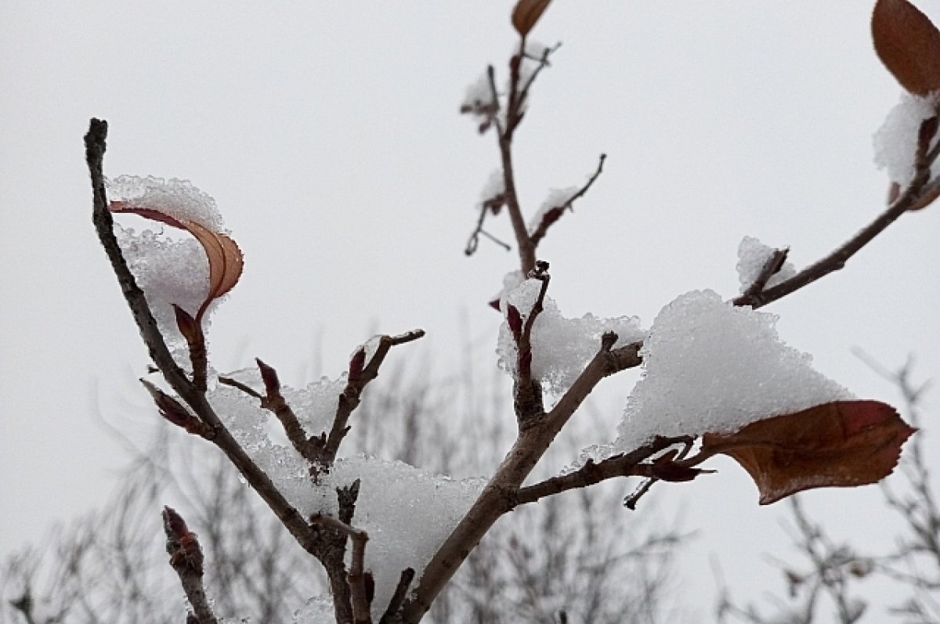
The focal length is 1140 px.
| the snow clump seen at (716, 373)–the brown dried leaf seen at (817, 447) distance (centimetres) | 2.6 |
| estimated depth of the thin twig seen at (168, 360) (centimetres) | 22.6 |
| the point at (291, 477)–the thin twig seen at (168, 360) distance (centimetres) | 4.0 |
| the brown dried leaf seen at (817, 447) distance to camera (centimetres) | 22.4 |
